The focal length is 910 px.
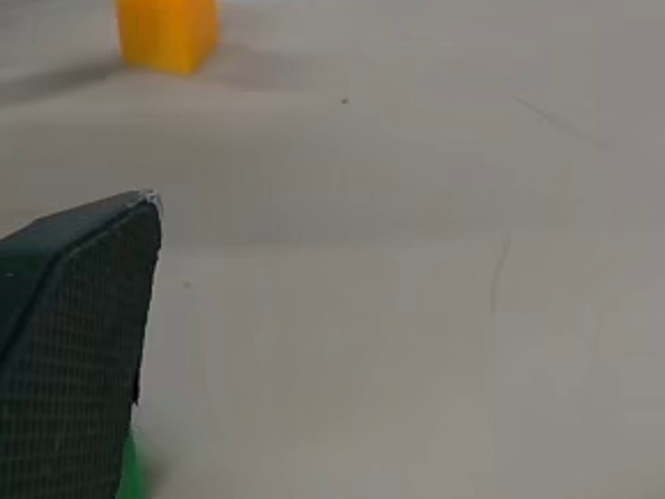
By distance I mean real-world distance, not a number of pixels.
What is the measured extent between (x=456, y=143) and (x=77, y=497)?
268 millimetres

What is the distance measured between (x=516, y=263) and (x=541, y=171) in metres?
0.052

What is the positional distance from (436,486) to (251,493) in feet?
0.141

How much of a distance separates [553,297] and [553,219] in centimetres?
3.7

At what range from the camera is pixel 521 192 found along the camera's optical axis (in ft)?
1.026

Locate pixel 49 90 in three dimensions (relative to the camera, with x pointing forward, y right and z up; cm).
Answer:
(34.3, -10.5, 5.9)

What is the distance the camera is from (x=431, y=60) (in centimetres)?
37.7

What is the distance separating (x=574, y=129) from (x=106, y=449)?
0.941ft

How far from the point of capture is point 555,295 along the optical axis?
0.901ft

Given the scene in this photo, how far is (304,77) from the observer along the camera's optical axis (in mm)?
361

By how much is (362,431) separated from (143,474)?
0.053m

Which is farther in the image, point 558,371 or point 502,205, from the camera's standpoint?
point 502,205

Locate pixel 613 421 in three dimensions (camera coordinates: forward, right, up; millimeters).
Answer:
(239, 72, -44)

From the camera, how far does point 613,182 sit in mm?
320

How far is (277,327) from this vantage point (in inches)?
10.28

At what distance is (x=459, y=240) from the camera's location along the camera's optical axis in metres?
0.293

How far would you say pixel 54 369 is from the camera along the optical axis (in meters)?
0.074

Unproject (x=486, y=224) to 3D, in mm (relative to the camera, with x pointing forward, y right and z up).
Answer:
(300, 51, 8)

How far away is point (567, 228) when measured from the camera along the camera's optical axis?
29.9cm
